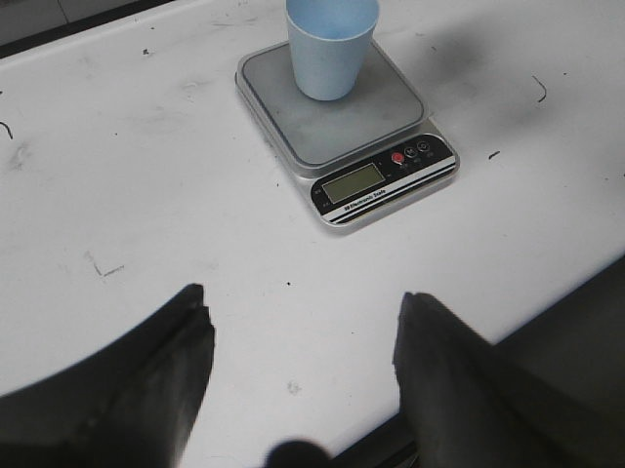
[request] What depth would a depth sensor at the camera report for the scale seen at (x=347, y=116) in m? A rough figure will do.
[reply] About 0.44 m.
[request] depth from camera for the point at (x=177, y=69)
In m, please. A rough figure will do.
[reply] Somewhere near 0.50 m.
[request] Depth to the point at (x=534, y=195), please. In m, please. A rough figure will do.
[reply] Looks like 0.45 m.
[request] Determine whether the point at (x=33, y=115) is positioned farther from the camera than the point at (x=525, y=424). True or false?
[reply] True.
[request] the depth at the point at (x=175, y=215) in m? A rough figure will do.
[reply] Estimated at 0.42 m.
